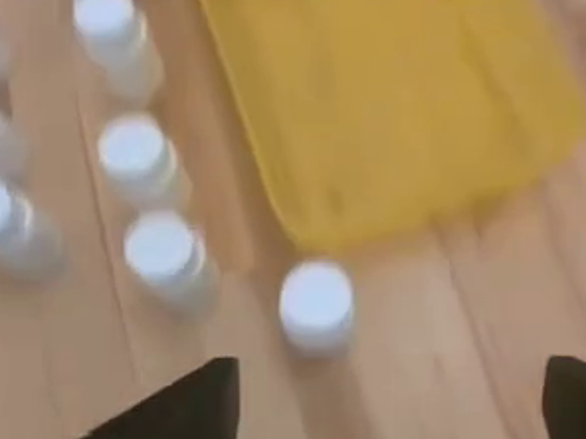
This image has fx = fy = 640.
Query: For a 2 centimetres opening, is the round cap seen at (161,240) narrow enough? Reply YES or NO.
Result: NO
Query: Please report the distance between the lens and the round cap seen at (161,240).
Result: 32.8 centimetres
